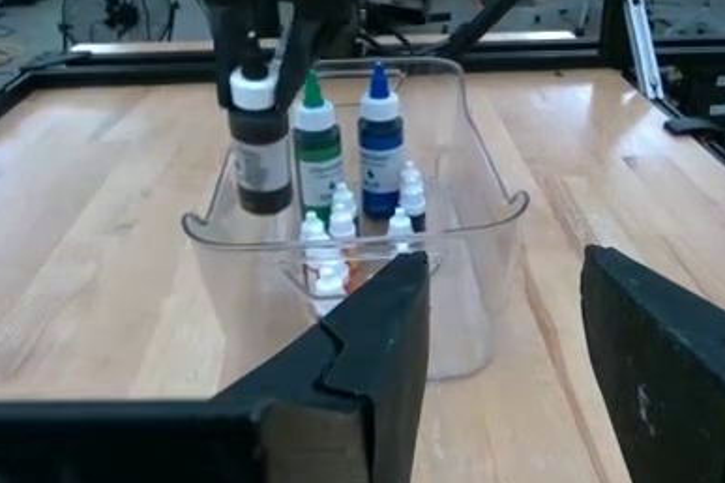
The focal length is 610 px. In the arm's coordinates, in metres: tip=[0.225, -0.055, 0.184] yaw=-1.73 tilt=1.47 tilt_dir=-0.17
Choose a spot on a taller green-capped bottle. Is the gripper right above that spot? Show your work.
Taller green-capped bottle: at (319, 146)
Spot straight below the gripper: below the image
Offset right in the image ~ -0.088 m
Offset up in the image ~ 0.265 m
Image right, in the arm's axes = (cos(yaw), sin(yaw)) = (cos(-1.73), sin(-1.73)) = (-0.159, -0.987)
Image up, in the arm's axes = (-sin(yaw), cos(yaw)) = (0.987, -0.159)
Move = offset right * image right + offset up * image up = -0.088 * (-0.159, -0.987) + 0.265 * (0.987, -0.159) = (0.276, 0.045) m
New position = tip + move = (0.225, -0.055) + (0.276, 0.045) = (0.501, -0.010) m
Length of the move = sqrt(0.276**2 + 0.045**2) = 0.280 m
Lined up (within 0.02 m)? 0.280 >= 0.02, so no
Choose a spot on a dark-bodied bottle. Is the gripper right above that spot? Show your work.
Dark-bodied bottle: at (263, 148)
Spot straight below the gripper: below the image
Offset right in the image ~ -0.108 m
Offset up in the image ~ 0.213 m
Image right, in the arm's axes = (cos(yaw), sin(yaw)) = (cos(-1.73), sin(-1.73)) = (-0.159, -0.987)
Image up, in the arm's axes = (-sin(yaw), cos(yaw)) = (0.987, -0.159)
Move = offset right * image right + offset up * image up = -0.108 * (-0.159, -0.987) + 0.213 * (0.987, -0.159) = (0.227, 0.073) m
New position = tip + move = (0.225, -0.055) + (0.227, 0.073) = (0.452, 0.018) m
Length of the move = sqrt(0.227**2 + 0.073**2) = 0.238 m
Lined up (within 0.02 m)? 0.238 >= 0.02, so no
